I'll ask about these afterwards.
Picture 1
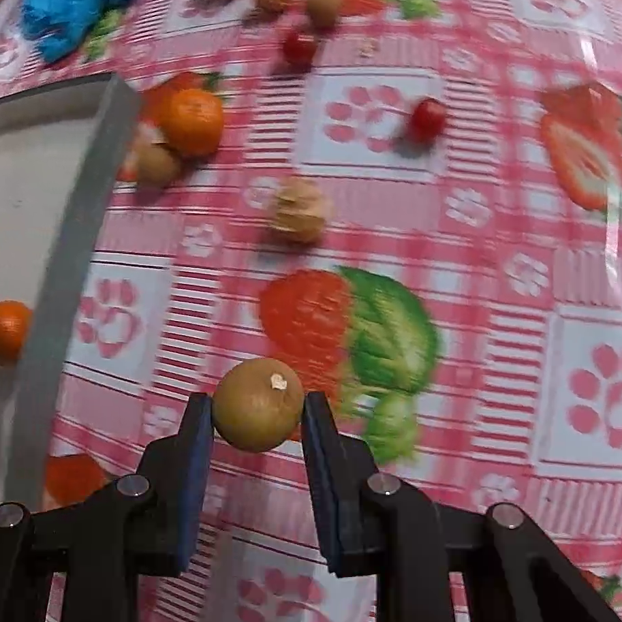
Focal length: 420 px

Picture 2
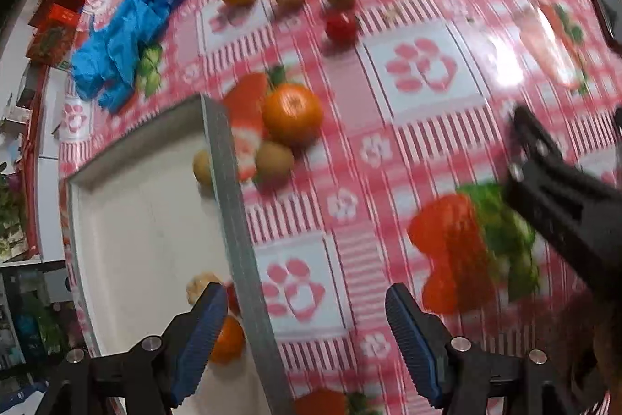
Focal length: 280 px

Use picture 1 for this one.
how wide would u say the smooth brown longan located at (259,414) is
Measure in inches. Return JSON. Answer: {"estimate_in": 1.0}
